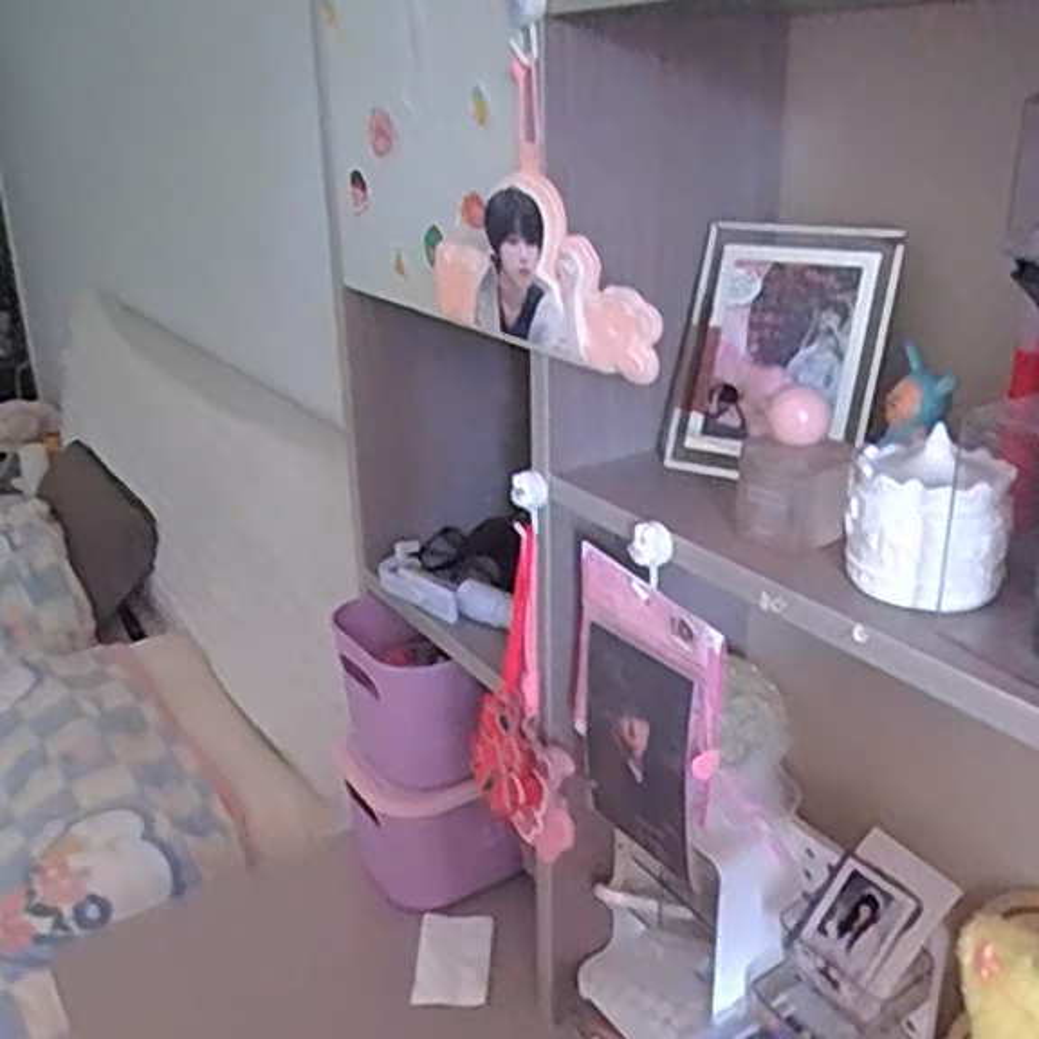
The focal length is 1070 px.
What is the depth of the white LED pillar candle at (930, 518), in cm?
52.5
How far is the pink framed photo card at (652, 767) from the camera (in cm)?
67.9
